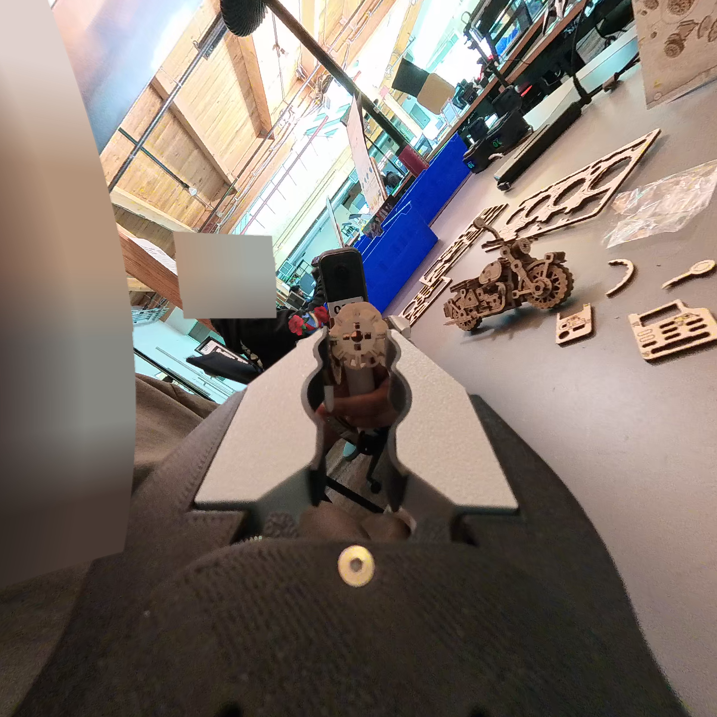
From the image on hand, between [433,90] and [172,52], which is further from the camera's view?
[172,52]

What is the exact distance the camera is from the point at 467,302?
0.964 feet

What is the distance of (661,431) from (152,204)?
17.748 ft

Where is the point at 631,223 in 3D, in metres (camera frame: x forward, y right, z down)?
(0.214, 0.195, -0.096)

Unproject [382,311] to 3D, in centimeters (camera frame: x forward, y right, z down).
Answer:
(68.6, 5.5, -10.7)

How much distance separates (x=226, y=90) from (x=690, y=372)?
218.43 inches

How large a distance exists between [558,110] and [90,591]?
0.697 m

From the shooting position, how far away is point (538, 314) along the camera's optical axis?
0.247 metres

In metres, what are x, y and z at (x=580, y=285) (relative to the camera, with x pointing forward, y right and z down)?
(0.228, 0.168, -0.055)

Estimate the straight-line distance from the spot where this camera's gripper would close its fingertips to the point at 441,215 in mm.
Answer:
813

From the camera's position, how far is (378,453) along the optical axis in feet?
0.970

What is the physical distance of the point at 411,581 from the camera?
4.8 centimetres

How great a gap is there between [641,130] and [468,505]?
16.72 inches

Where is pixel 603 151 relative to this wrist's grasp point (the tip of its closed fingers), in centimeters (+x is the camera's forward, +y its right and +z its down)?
(17.2, 26.5, -20.9)

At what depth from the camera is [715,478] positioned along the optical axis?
0.362ft

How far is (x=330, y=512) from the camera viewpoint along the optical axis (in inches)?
10.97

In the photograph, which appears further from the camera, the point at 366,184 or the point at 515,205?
the point at 366,184

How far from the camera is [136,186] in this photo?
3678 millimetres

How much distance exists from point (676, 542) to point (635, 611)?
0.029 m

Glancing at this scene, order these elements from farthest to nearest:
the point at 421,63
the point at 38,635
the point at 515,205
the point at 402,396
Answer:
1. the point at 421,63
2. the point at 515,205
3. the point at 38,635
4. the point at 402,396

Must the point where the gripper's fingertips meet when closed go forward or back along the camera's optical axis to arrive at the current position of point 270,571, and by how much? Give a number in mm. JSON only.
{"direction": "back", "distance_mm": 104}

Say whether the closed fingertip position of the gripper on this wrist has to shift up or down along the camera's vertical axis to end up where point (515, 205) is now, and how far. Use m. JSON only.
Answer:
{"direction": "up", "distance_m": 0.208}

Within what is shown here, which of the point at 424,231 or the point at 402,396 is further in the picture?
the point at 424,231

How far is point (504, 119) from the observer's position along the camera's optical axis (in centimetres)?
63.7

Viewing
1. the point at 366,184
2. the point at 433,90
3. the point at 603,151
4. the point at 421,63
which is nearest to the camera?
the point at 603,151

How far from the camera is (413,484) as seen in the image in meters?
0.069

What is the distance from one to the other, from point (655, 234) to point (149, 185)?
5112 mm
